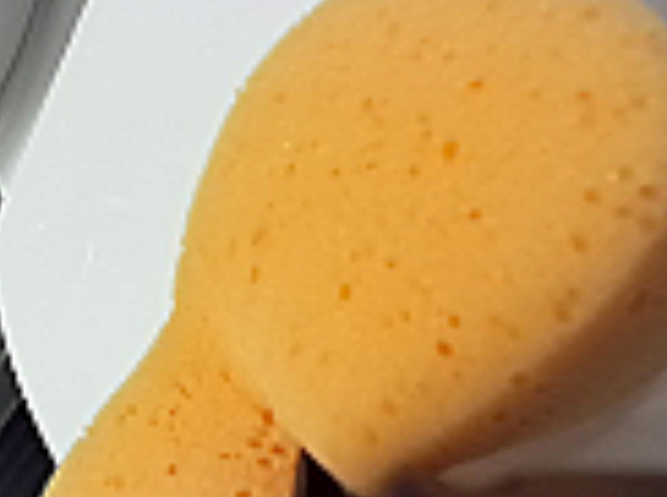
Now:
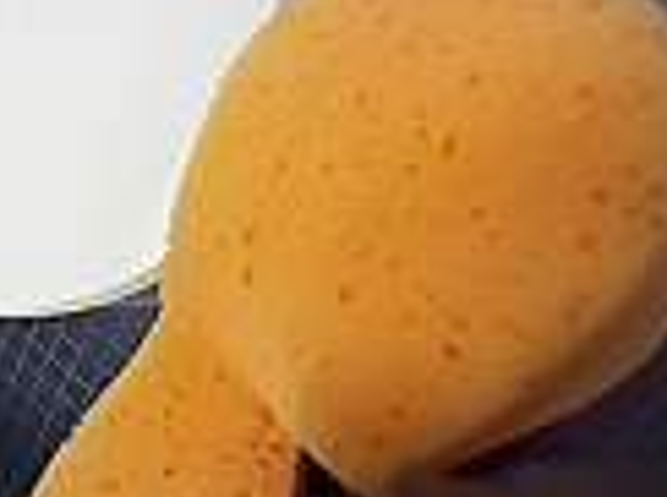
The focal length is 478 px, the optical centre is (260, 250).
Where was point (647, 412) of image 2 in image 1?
out of view
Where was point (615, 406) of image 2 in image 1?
out of view
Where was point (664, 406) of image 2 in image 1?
out of view
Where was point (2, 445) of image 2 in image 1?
out of view
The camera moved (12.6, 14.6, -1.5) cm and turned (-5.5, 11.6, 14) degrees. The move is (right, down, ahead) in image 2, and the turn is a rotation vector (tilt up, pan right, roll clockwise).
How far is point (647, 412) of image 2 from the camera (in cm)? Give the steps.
In image 1: out of view, so can't triangulate
Depth by eye ~ 50.3 cm
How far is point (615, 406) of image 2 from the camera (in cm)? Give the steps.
In image 1: out of view, so can't triangulate
Depth by eye ~ 51.3 cm
